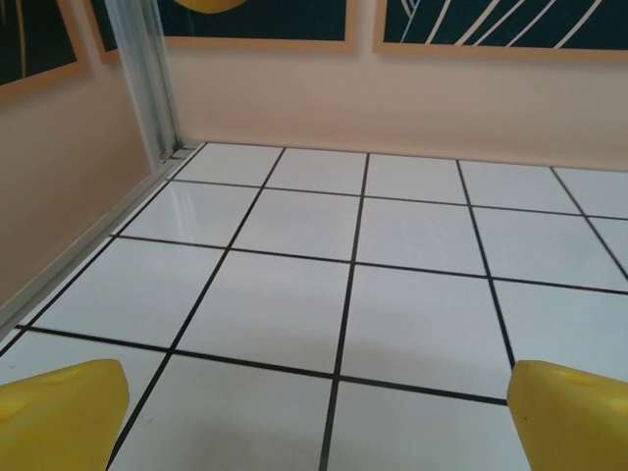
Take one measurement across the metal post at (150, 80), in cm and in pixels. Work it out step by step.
Real span ≈ 5.1 cm
Edges: (128, 85), (169, 77)
Span in the image = sqrt((169 - 128)^2 + (85 - 77)^2) = 42 px
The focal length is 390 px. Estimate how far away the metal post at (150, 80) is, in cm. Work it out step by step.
Depth = focal length * real span / span in the image = 390 * 5.1 / 42 = 47.4 cm
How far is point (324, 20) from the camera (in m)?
0.417
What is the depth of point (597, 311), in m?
0.254
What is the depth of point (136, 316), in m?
0.253
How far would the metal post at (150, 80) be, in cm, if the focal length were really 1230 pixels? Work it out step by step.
Depth = focal length * real span / span in the image = 1230 * 5.1 / 42 = 149.4 cm
